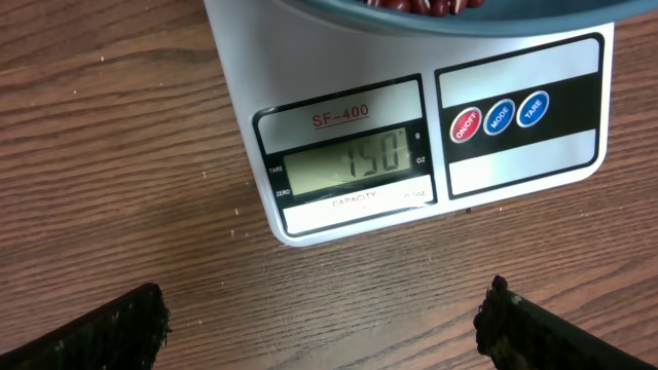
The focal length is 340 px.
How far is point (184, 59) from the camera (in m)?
0.14
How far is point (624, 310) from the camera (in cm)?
18.0
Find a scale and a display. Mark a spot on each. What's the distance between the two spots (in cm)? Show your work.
Scale: at (405, 128), depth ≈ 13.7 cm
Display: at (368, 157), depth ≈ 14.0 cm
Difference across the image ≈ 1.9 cm
Depth difference = 14.0 - 13.7 = 0.3 cm
Total distance = √(difference across the image² + depth difference²) = √(1.9² + 0.3²) = 1.9 cm
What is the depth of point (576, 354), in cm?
6.3
